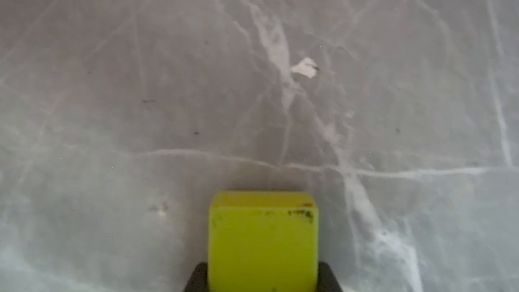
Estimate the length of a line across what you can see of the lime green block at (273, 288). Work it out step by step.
Real span ≈ 2.8 cm
Opposite edges: (209, 288), (315, 289)
Span in the image = √((315 - 209)² + (289 - 288)²) = 106 px
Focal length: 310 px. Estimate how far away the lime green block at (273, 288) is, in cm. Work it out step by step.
Distance = focal length · real span / span in the image = 310 · 2.8 / 106 = 8.2 cm
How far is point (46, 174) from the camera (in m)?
0.10
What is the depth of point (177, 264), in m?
0.10
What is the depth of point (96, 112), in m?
0.10
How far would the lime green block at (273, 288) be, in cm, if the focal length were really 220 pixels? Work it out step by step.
Distance = focal length · real span / span in the image = 220 · 2.8 / 106 = 5.8 cm
